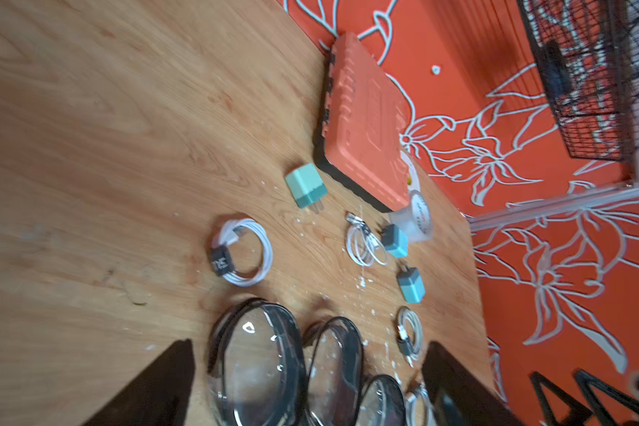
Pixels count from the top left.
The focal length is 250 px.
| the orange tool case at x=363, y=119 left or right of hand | right |
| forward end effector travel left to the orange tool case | 34 cm |
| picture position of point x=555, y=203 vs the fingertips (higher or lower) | higher |
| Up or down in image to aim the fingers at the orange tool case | up |
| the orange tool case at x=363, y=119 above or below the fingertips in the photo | above |
